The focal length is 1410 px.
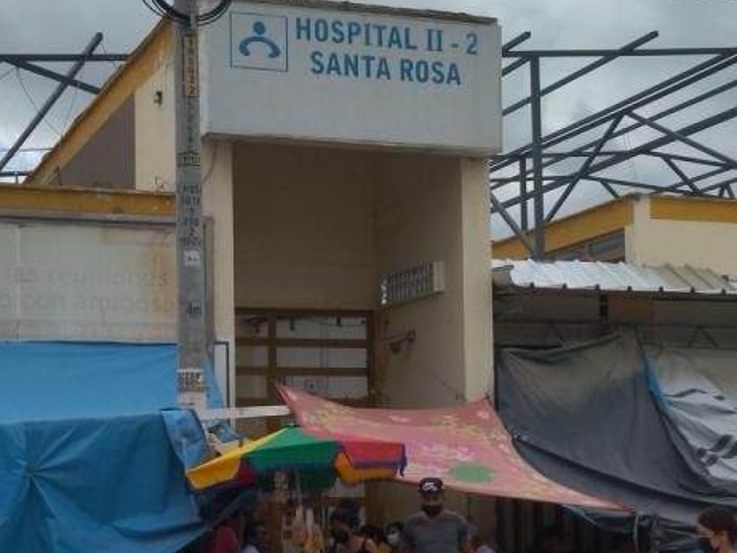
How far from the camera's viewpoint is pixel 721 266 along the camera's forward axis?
912 inches

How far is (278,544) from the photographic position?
44.3ft

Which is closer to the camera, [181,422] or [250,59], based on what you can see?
[181,422]

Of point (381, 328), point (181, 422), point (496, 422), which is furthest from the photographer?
point (381, 328)

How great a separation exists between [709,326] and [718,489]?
10.3 ft

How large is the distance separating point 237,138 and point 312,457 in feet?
14.8

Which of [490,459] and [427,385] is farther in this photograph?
[427,385]

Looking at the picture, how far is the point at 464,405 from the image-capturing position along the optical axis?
13.0m

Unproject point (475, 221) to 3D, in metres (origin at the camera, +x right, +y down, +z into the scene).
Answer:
(1.03, -0.53, 13.66)

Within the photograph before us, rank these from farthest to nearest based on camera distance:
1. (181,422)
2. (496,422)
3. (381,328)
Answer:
(381,328), (496,422), (181,422)

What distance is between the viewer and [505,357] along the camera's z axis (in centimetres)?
1346

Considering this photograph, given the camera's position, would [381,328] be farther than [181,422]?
Yes

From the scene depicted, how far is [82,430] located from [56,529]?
73 centimetres

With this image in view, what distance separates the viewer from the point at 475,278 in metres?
13.6

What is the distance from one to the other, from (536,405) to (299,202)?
375 centimetres

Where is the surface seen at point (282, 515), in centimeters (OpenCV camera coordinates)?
(-84, 233, 1367)

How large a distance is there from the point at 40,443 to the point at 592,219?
1569 centimetres

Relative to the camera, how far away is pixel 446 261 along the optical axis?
545 inches

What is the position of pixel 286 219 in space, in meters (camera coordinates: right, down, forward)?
(-0.88, -0.61, 15.28)

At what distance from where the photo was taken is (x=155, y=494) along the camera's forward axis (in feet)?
33.4

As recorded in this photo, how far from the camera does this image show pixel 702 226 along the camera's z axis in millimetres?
22932

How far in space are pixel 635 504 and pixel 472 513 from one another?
199 centimetres

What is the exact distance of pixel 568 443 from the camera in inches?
501
